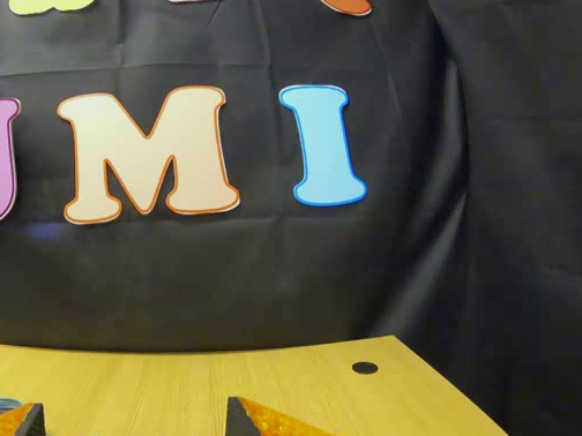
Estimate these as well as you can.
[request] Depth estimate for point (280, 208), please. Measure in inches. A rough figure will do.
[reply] About 32 in.
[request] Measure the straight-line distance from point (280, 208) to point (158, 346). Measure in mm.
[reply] ~447 mm
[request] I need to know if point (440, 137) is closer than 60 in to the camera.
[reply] yep
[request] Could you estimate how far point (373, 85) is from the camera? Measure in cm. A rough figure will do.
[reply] Around 92 cm.
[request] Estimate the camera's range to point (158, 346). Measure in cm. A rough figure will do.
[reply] Roughly 75 cm.
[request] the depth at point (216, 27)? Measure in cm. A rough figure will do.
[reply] Approximately 82 cm.
